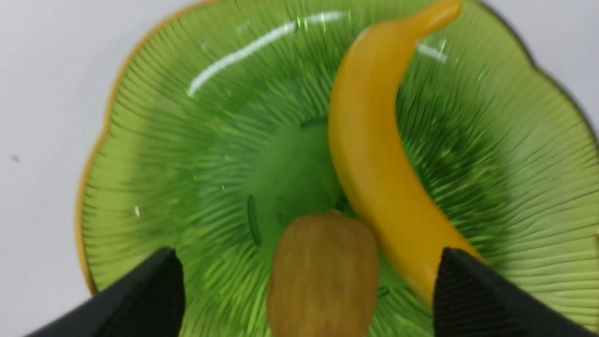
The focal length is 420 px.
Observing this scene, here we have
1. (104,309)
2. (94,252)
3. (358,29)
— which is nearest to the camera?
(104,309)

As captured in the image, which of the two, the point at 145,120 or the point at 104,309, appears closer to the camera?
the point at 104,309

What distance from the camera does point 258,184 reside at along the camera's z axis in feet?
0.797

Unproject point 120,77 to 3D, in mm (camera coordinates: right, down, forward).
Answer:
(-100, -53, 235)

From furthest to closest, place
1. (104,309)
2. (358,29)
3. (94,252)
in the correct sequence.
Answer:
1. (358,29)
2. (94,252)
3. (104,309)

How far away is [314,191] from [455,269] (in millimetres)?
141

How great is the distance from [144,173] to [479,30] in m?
0.206

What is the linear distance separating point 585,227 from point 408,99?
119mm

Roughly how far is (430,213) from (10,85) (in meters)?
0.251

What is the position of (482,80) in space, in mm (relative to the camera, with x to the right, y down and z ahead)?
(107, -55, 251)

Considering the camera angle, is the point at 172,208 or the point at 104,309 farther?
the point at 172,208

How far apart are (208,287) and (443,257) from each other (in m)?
0.141

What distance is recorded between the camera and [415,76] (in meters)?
0.266

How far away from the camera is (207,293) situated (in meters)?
0.217

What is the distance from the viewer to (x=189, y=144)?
24.1cm

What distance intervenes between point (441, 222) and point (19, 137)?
0.770 feet

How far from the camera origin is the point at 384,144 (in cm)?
22.2

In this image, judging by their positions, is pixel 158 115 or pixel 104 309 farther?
pixel 158 115

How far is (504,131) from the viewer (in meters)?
0.247

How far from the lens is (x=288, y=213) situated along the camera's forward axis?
237mm

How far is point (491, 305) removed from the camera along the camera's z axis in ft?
0.289

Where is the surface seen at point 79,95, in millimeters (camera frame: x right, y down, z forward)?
(-131, -46, 251)

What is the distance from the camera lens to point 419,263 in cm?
20.2
